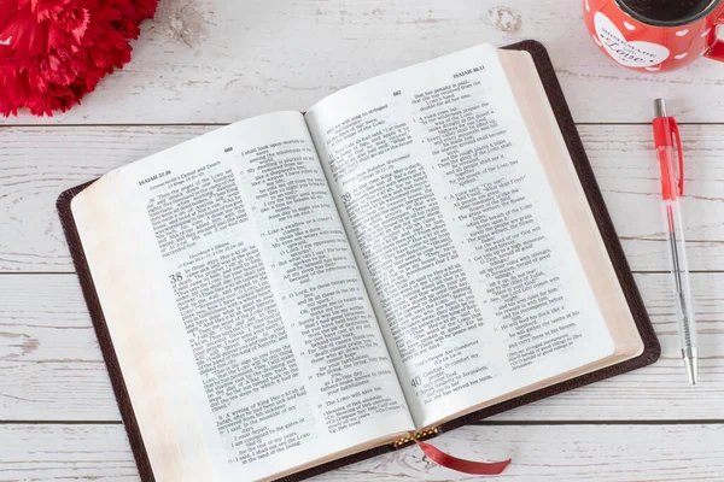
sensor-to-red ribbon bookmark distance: 603 millimetres
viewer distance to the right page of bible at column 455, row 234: 600 millimetres
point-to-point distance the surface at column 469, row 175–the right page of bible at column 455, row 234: 31 millimetres
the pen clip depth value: 624 millimetres
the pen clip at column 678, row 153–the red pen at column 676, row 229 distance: 40 millimetres
